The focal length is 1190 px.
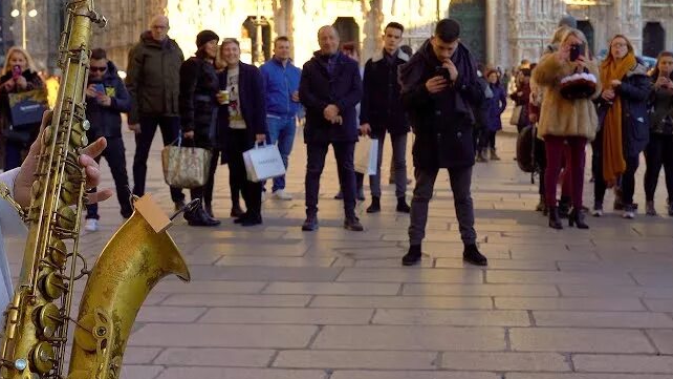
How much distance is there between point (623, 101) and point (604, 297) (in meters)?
4.41

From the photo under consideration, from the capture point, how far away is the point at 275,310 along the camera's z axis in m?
6.28

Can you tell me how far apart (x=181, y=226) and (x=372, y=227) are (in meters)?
1.64

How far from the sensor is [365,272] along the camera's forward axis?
25.1 ft

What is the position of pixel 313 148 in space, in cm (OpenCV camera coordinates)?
(-19, -35, 1013)

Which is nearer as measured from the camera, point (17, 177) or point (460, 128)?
point (17, 177)

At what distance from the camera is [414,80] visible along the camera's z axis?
7984 mm

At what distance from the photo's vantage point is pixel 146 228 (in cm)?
228

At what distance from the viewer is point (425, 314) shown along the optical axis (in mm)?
6194

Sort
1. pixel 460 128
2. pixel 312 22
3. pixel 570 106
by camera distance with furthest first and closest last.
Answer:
pixel 312 22 > pixel 570 106 > pixel 460 128

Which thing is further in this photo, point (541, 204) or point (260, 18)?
point (260, 18)

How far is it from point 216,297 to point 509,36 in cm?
3983

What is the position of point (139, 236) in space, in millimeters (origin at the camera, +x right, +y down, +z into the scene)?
(-374, 90, 2262)

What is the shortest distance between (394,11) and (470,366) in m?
39.0

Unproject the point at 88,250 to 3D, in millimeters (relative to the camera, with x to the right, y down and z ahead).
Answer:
(-1805, 442, 8646)

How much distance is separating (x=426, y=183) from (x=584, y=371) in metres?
3.23

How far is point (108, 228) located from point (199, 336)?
4663mm

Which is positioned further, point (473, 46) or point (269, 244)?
point (473, 46)

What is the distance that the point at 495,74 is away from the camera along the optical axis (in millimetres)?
21324

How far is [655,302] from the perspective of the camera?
6.52m

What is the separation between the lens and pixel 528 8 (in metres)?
44.8

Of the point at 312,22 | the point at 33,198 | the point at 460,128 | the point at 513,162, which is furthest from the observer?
the point at 312,22

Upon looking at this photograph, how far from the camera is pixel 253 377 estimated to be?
4818 millimetres
